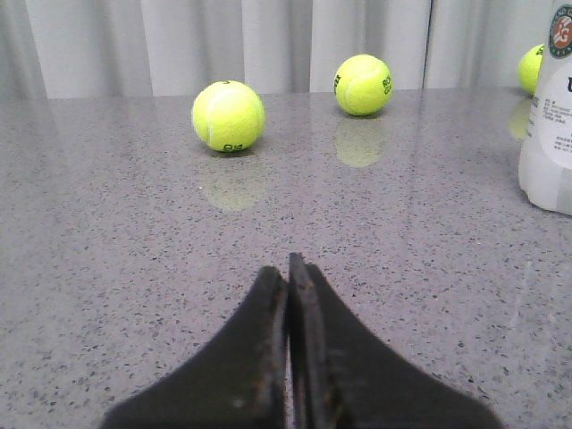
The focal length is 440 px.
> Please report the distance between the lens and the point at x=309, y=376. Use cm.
8.1 centimeters.
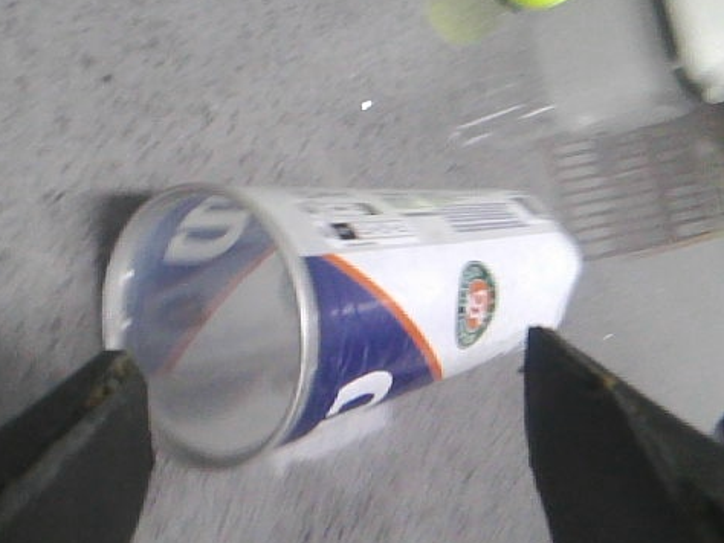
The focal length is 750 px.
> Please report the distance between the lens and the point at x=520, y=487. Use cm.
38.1 centimeters.
